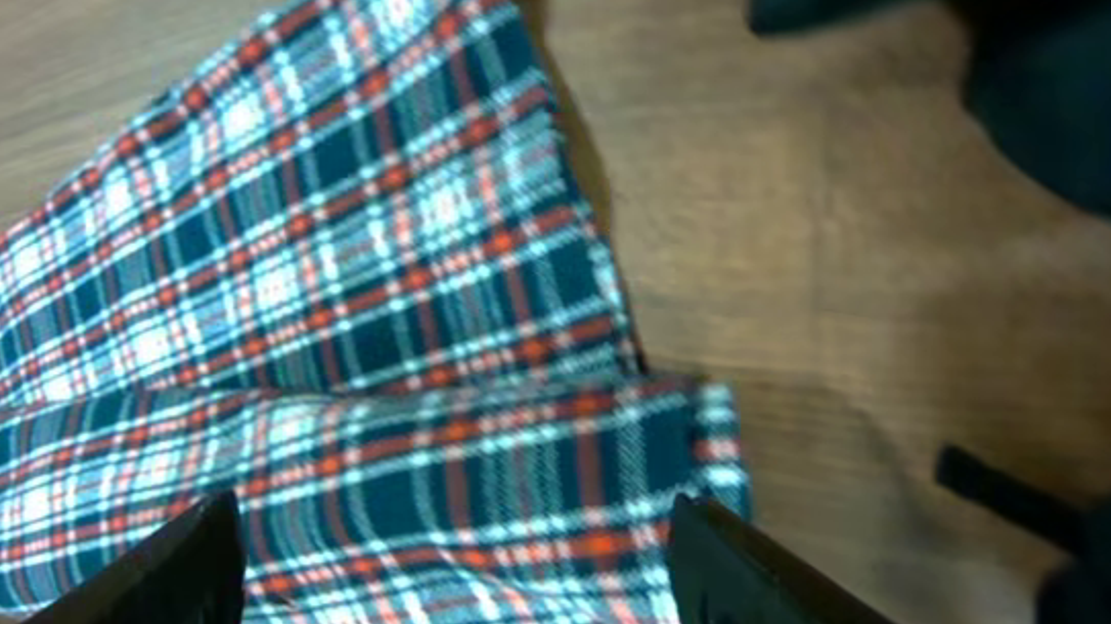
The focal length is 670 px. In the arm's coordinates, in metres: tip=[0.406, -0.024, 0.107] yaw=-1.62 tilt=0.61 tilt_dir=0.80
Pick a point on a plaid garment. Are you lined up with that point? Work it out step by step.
Plaid garment: at (322, 240)
Spot straight below the gripper: (626, 410)
Error right in the picture ~ -0.131 m
Error up in the picture ~ 0.045 m
Picture right, in the arm's axes = (cos(yaw), sin(yaw)) = (cos(-1.62), sin(-1.62)) = (-0.049, -0.999)
Picture up, in the arm's axes = (-sin(yaw), cos(yaw)) = (0.999, -0.049)
Move = error right * picture right + error up * picture up = -0.131 * (-0.049, -0.999) + 0.045 * (0.999, -0.049) = (0.051, 0.129) m
Goal = tip + move = (0.406, -0.024) + (0.051, 0.129) = (0.457, 0.105) m
Distance to move = sqrt(0.051**2 + 0.129**2) = 0.139 m
Lined up (within 0.02 m)? 0.139 >= 0.02, so no
